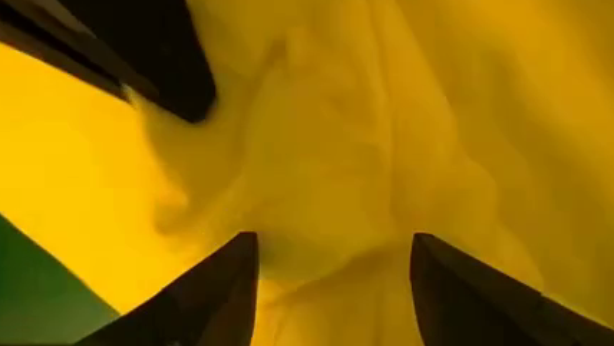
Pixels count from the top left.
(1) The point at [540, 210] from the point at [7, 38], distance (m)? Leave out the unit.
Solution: 0.134
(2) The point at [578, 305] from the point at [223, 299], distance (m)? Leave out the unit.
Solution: 0.091
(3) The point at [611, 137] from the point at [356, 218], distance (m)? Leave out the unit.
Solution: 0.065
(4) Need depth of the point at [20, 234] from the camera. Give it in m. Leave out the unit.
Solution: 0.298
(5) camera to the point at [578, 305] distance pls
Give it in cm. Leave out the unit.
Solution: 11.5
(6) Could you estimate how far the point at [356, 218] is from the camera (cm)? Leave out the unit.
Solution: 13.8
